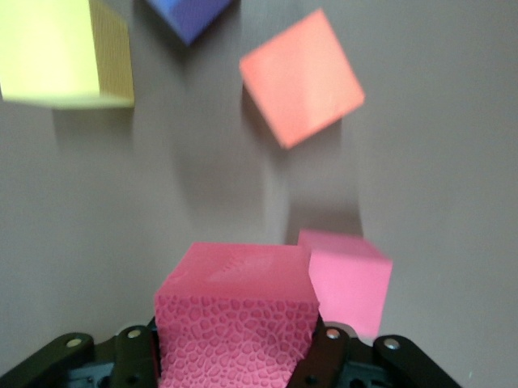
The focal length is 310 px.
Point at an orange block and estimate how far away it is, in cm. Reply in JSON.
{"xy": [303, 85], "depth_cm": 19.9}
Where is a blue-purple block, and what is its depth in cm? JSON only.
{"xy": [188, 16], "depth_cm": 21.3}
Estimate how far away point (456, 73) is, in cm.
25.7
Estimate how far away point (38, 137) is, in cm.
26.0
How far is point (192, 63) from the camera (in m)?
0.252
